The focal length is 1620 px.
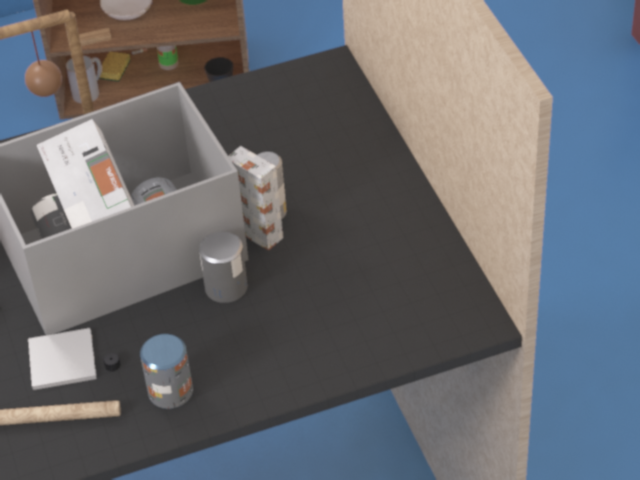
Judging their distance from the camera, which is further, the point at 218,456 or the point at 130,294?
the point at 218,456

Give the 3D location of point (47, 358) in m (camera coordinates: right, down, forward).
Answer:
(-0.461, 0.201, 2.747)

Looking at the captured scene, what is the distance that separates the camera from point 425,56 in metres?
2.81

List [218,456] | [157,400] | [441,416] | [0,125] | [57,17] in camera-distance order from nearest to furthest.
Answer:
[157,400] → [57,17] → [441,416] → [218,456] → [0,125]

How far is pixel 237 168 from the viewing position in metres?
2.81

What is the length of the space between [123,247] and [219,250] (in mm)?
162

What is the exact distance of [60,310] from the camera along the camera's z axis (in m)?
2.77

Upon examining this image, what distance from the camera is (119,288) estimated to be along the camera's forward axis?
110.02 inches

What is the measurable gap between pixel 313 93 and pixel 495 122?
27.82 inches

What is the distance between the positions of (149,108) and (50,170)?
0.25 m

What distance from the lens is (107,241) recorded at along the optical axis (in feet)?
8.88

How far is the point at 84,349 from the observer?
275.6 cm

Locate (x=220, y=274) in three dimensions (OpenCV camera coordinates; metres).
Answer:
(-0.170, 0.059, 2.767)

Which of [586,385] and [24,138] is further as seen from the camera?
[586,385]

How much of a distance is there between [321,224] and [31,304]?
0.54m

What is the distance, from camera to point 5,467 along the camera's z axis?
8.550 feet

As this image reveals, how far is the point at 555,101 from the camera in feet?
14.71
